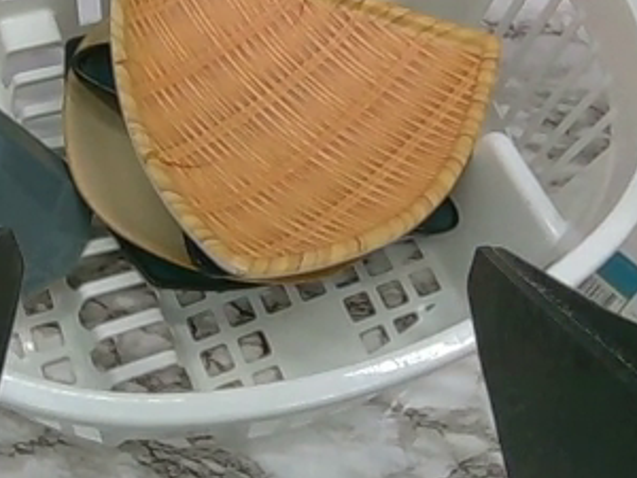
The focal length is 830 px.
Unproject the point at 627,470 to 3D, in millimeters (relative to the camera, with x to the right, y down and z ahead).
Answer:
(32, 24, 90)

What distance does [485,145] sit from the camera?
441 millimetres

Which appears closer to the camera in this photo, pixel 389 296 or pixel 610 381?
pixel 610 381

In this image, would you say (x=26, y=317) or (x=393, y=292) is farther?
(x=393, y=292)

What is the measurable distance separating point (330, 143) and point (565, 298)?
34.6cm

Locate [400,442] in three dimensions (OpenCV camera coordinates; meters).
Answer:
(0.043, 0.108, 0.461)

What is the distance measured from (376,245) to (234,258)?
0.08 meters

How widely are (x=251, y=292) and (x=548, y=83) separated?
0.897ft

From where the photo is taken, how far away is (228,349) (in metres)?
0.46

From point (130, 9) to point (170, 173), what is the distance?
10.4cm

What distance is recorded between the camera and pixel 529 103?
586 mm

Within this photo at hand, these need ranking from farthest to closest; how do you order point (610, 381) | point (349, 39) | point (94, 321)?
point (349, 39) → point (94, 321) → point (610, 381)

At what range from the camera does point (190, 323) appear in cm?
46.8

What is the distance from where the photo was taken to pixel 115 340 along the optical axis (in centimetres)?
45.7

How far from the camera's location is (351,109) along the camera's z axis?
1.548 ft

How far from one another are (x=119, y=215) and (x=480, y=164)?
190 millimetres

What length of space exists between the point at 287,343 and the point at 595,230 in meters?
0.19

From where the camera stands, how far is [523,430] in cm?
12.5

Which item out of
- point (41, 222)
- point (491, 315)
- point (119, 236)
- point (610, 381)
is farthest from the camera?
point (119, 236)

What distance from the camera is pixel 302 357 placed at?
468mm

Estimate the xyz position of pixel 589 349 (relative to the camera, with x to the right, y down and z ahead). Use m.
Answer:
(0.031, 0.013, 0.099)

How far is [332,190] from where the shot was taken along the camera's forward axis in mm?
434

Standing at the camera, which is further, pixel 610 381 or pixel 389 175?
pixel 389 175
